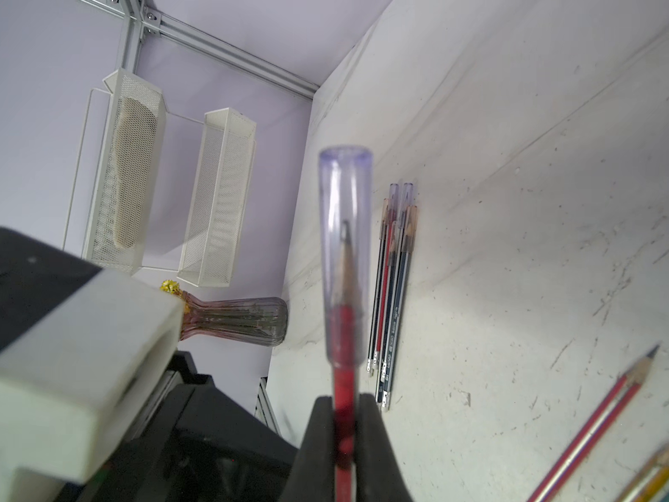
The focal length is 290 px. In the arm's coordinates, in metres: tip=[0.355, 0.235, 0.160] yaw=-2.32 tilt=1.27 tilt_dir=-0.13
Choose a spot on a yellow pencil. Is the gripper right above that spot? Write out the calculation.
Yellow pencil: pixel (656, 472)
Where the gripper would land: (577, 404)
Error right in the image ≈ 0.025 m
Error up in the image ≈ -0.024 m
Image right, in the arm's axes = (cos(yaw), sin(yaw)) = (cos(-2.32), sin(-2.32)) = (-0.681, -0.732)
Image up, in the arm's axes = (-sin(yaw), cos(yaw)) = (0.732, -0.681)
Move = error right × image right + error up × image up = 0.025 × (-0.681, -0.732) + (-0.024) × (0.732, -0.681) = (-0.035, -0.002) m
New position = tip + move = (0.355, 0.235) + (-0.035, -0.002) = (0.320, 0.233) m
Distance to move = √((-0.035)² + (-0.002)²) = 0.035 m
Lined up (within 0.02 m)? 0.035 ≥ 0.02, so no
